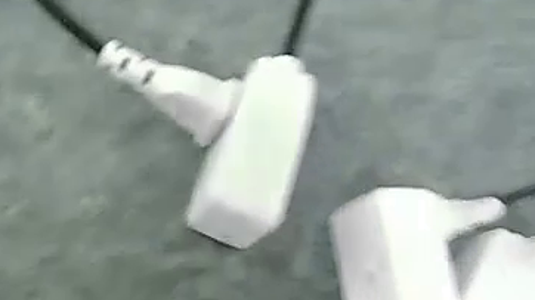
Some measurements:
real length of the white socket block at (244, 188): 5.4 cm
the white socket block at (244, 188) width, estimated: 2.2 cm
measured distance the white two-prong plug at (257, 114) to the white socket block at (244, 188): 2.0 cm
